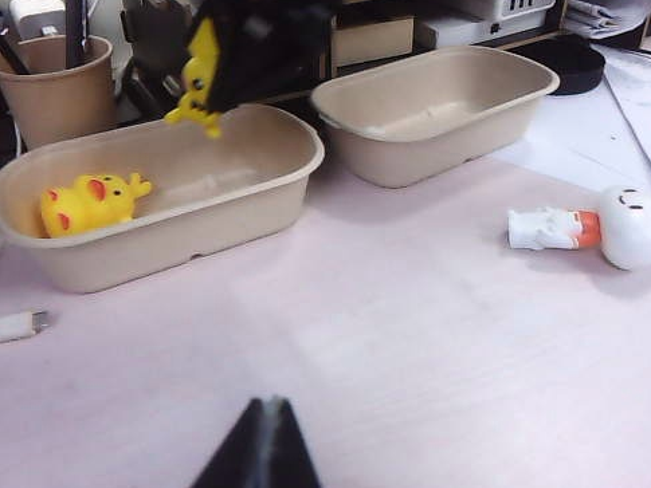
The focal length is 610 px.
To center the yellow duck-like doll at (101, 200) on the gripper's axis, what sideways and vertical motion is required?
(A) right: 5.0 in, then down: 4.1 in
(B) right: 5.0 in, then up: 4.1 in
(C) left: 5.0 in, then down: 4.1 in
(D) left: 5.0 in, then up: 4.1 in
C
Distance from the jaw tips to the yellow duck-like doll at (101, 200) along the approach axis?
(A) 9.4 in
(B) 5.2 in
A
